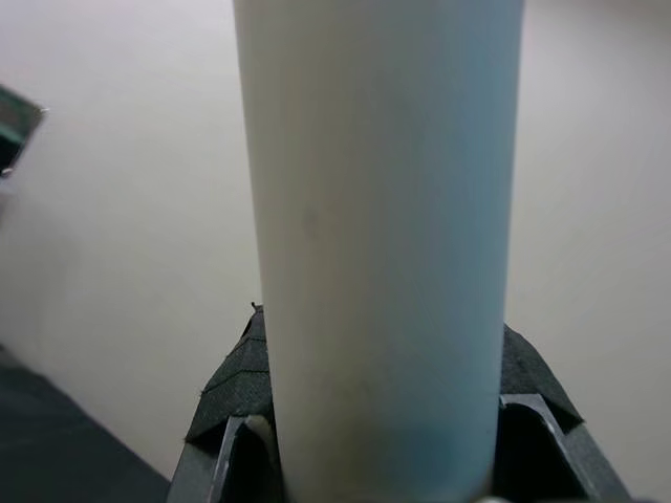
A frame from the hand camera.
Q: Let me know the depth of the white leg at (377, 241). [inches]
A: 2.2 in
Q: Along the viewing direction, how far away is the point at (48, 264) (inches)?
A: 30.9 in
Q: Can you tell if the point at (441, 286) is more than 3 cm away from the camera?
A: yes
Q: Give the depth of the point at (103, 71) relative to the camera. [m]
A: 0.797 m
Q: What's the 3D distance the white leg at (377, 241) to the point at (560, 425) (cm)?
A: 4.1 cm
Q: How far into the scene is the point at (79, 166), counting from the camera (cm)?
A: 79.2 cm
